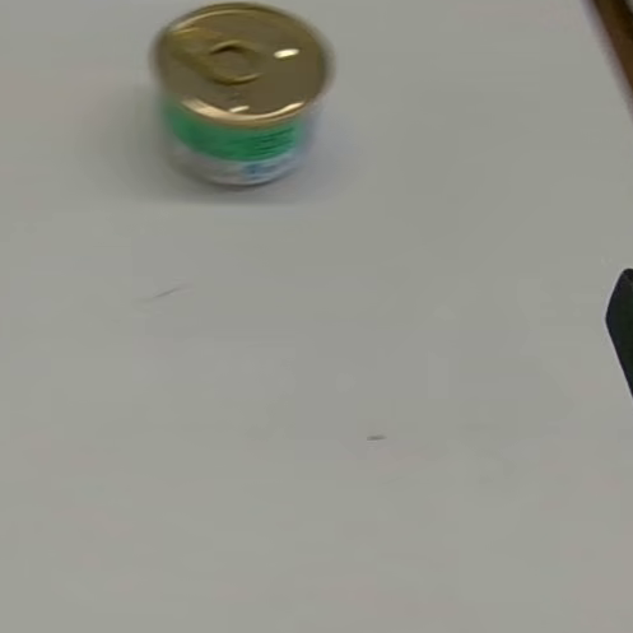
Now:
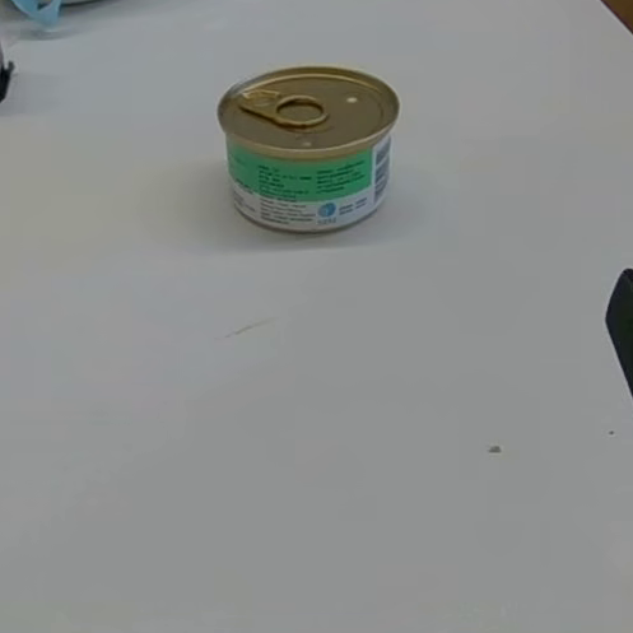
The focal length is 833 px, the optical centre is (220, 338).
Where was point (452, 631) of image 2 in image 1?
[326, 603]
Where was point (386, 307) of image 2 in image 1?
[300, 276]
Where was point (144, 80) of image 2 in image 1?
out of view
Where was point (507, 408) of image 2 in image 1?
[396, 393]
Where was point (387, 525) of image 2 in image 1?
[282, 504]
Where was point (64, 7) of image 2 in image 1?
out of view
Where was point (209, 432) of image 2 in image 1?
[131, 403]
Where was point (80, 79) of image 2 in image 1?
out of view
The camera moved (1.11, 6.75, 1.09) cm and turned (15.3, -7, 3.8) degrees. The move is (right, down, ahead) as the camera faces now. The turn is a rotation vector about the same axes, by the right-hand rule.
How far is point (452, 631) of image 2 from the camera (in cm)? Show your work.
Match in image 1: (326, 603)
Lens distortion: small
With the camera's turn undone = (326, 603) rotated by (-15.3, 7, -3.8) degrees = (483, 877)
Disparity in y = 877 - 631 = 246 px
Pixels from centre = 877 - 338 = 539 px
Depth = (focal length * move down - pixels from centre * move ahead) / disparity = (833 * 6.75 - 539 * 1.09) / 246 = (5622.75 - 587.51) / 246 = 5035.24 / 246 = 20.5 cm
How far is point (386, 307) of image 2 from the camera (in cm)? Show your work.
Match in image 1: (300, 276)
Lens distortion: small
With the camera's turn undone = (300, 276) rotated by (-15.3, 7, -3.8) degrees = (410, 493)
Disparity in y = 493 - 307 = 186 px
Pixels from centre = 493 - 338 = 155 px
Depth = (focal length * move down - pixels from centre * move ahead) / disparity = (833 * 6.75 - 155 * 1.09) / 186 = (5622.75 - 168.95) / 186 = 5453.8 / 186 = 29.3 cm
